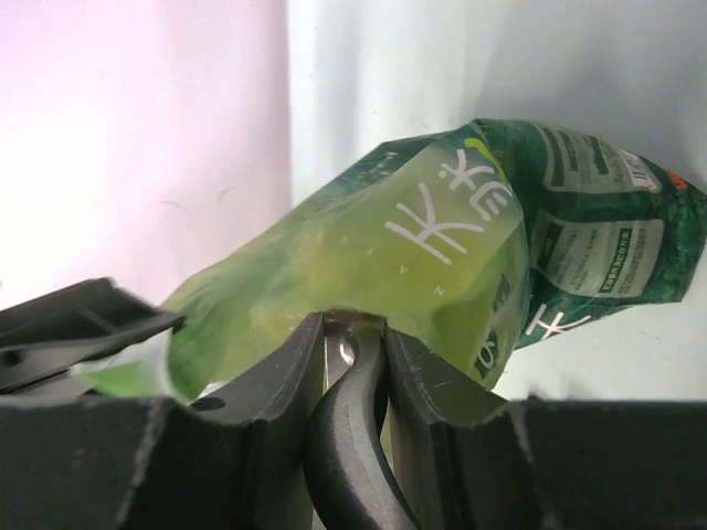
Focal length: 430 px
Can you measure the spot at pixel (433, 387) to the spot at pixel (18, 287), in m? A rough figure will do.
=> 0.87
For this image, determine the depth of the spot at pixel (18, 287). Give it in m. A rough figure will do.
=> 0.72
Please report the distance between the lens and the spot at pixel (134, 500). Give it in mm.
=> 30
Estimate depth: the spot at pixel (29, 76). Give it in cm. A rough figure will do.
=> 61
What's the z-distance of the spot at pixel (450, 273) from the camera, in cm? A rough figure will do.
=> 16
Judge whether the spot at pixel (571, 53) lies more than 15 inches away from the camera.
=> no
